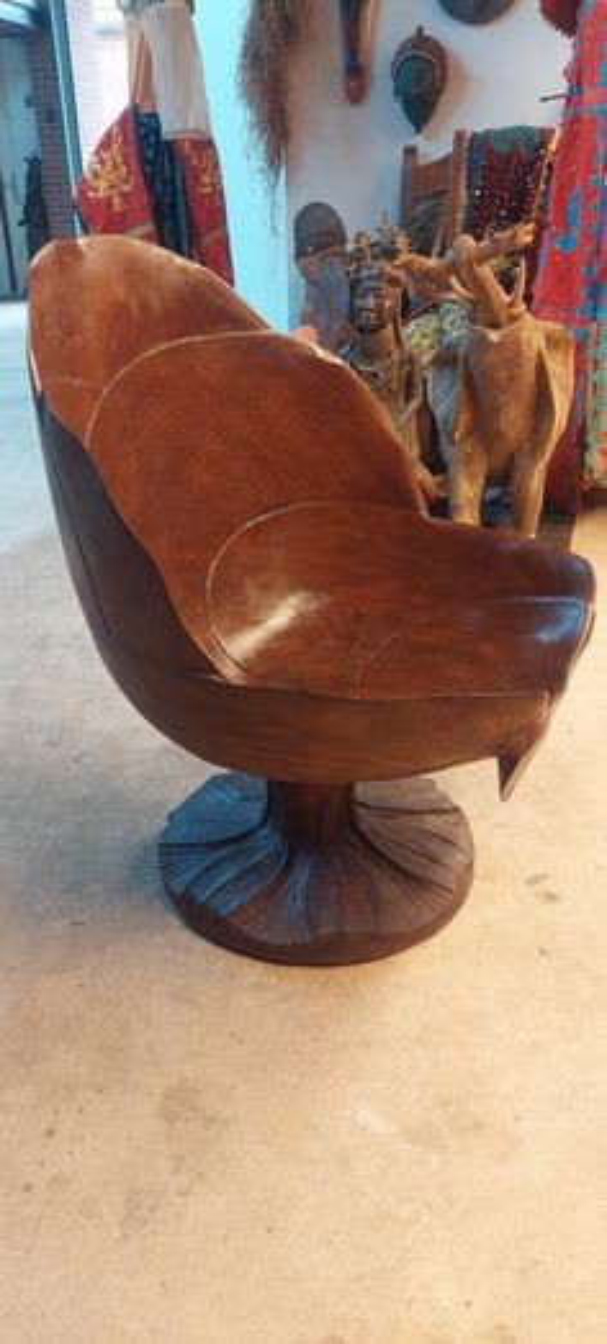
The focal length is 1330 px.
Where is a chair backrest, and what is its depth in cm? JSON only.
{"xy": [186, 427], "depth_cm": 161.0}
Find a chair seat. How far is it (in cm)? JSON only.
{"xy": [397, 607], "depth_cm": 163.7}
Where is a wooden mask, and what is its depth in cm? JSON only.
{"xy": [420, 78], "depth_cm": 328.6}
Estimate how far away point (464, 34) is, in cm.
326.8
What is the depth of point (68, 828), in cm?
176.9
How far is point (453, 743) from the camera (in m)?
1.36
